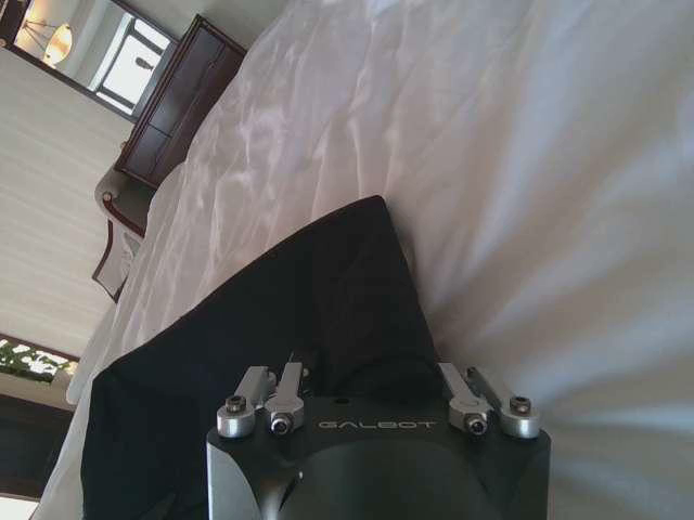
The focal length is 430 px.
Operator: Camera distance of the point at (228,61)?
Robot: Around 272.0 centimeters
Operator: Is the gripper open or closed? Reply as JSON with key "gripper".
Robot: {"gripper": "open"}
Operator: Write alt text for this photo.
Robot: A robot gripper hovers over black fabric on a white-covered bed in a room with dark wooden furniture.
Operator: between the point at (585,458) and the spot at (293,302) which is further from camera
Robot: The spot at (293,302)
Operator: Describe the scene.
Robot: A robot gripper labelled GALBOT reaches over rumpled white bedding, where a piece of black fabric is lying. The view is tilted sideways, with dark wooden furniture and a pale wall along the left. A mirror at the top left reflects a window and a lit lamp.
